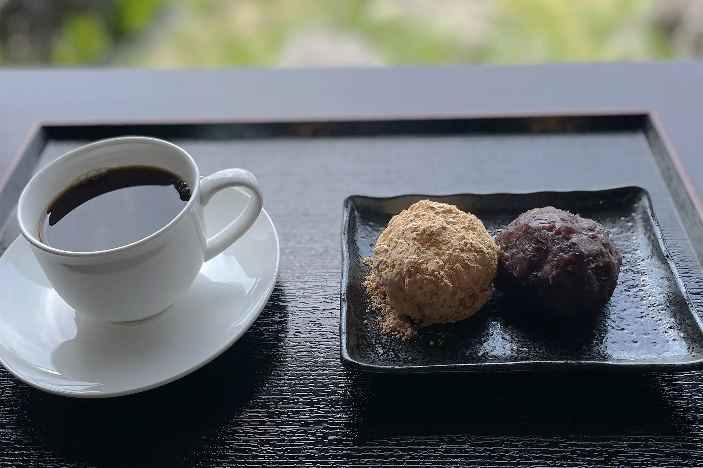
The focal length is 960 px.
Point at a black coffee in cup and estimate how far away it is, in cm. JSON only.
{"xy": [112, 207], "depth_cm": 43.4}
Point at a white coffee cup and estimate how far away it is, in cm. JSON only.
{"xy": [146, 257], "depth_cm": 40.0}
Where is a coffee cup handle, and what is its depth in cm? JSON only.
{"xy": [242, 217], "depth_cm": 44.1}
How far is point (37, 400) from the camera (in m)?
0.419
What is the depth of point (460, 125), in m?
0.577
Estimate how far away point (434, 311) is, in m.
0.425
